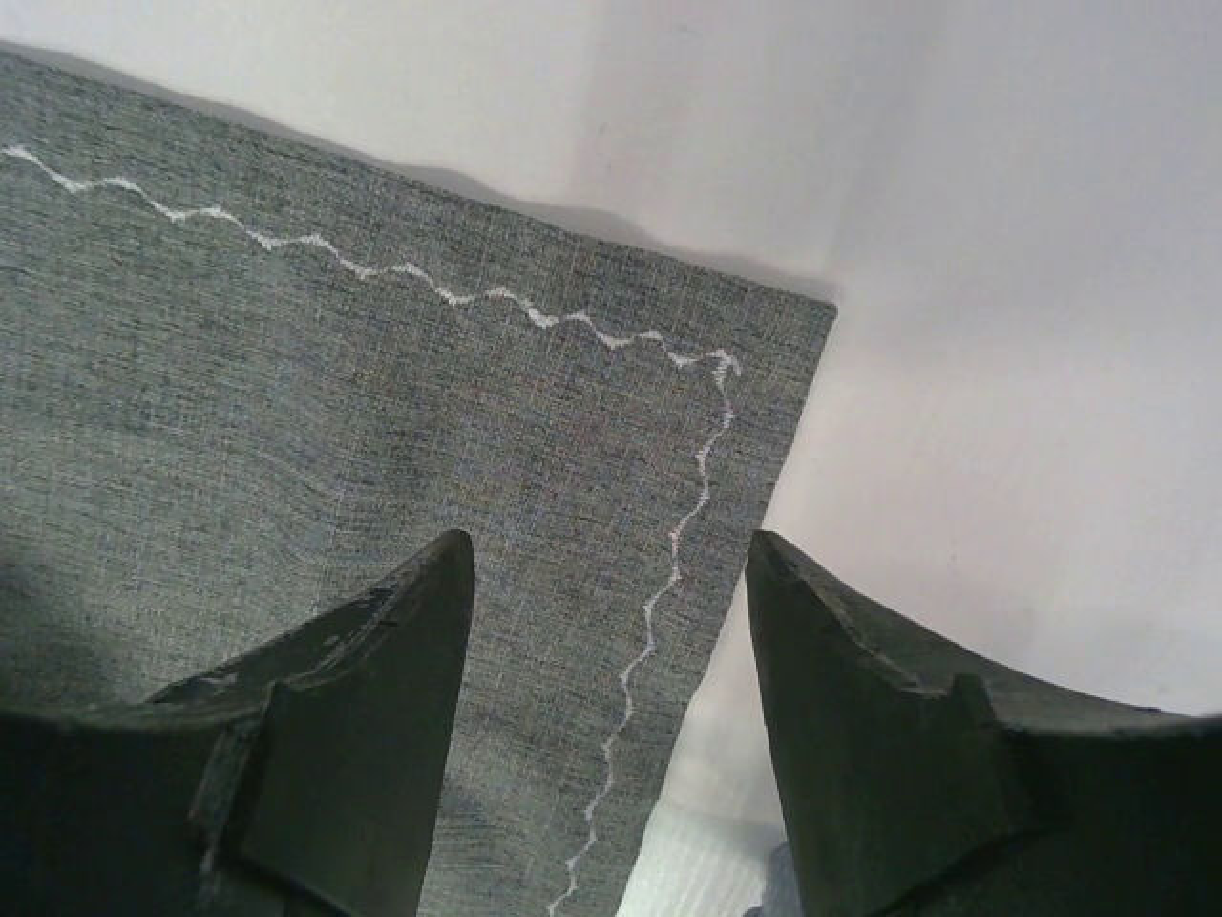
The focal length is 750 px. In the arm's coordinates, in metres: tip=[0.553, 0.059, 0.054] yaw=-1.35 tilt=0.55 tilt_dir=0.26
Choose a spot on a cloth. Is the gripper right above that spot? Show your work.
Cloth: at (291, 362)
Spot straight below the gripper: (611, 472)
Gap right in the picture ≈ -0.077 m
Gap up in the picture ≈ 0.027 m
Picture right, in the arm's axes = (cos(yaw), sin(yaw)) = (cos(-1.35), sin(-1.35)) = (0.219, -0.976)
Picture up, in the arm's axes = (-sin(yaw), cos(yaw)) = (0.976, 0.219)
Move = gap right × picture right + gap up × picture up = -0.077 × (0.219, -0.976) + 0.027 × (0.976, 0.219) = (0.009, 0.081) m
Target = tip + move = (0.553, 0.059) + (0.009, 0.081) = (0.562, 0.140) m
Length of the move = √(0.009² + 0.081²) = 0.081 m
Lined up (within 0.02 m)? 0.081 ≥ 0.02, so no
